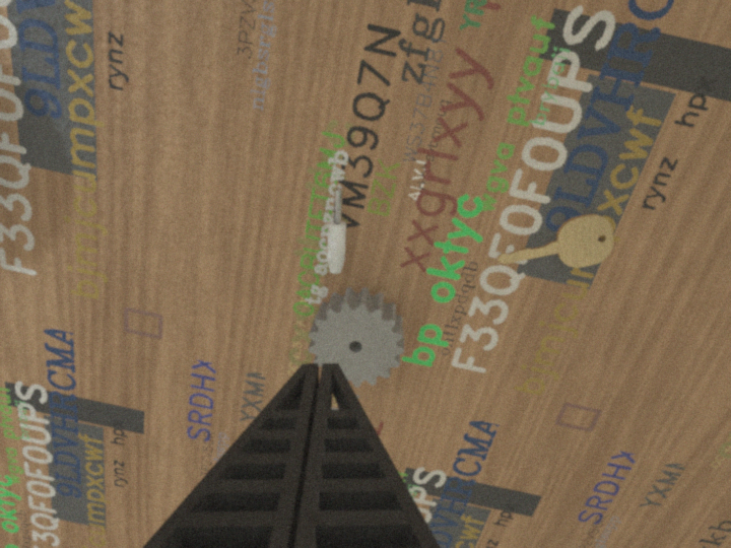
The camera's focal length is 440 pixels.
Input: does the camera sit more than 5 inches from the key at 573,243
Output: Yes
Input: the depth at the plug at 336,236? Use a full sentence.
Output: Seen from the camera, the plug at 336,236 lies at a depth of 8.9 inches.
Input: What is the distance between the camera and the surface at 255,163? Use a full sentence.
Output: From the lens, the surface at 255,163 is about 8.8 inches away.
